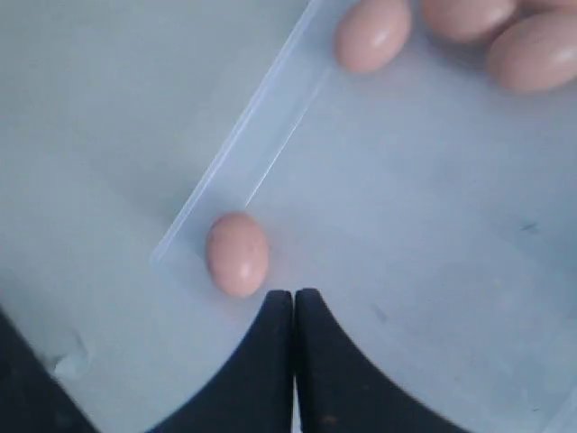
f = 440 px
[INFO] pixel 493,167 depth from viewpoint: 0.272 m
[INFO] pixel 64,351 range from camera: 0.370 m
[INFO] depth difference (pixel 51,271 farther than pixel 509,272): 0.124 m
